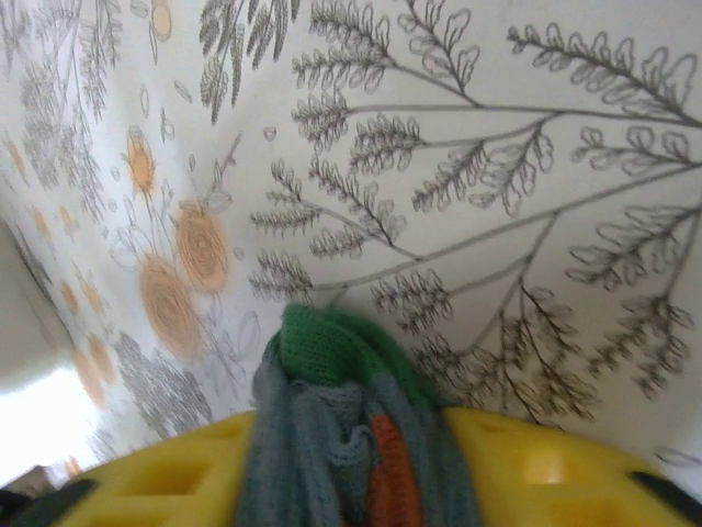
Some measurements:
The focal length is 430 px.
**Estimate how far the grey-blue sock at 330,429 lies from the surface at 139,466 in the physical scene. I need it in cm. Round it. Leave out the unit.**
3

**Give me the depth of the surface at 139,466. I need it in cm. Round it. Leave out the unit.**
7

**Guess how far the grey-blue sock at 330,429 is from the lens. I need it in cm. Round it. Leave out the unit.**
8

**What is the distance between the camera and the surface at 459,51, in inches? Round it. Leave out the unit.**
3

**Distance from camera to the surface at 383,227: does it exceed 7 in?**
no

